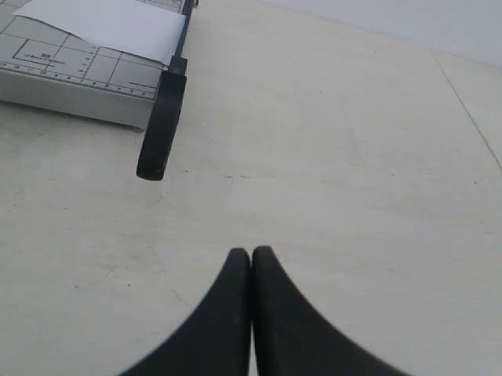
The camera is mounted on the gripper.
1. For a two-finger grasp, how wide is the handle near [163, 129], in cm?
It's about 1.9 cm across.
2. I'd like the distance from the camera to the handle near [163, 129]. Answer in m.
Maybe 0.267 m.
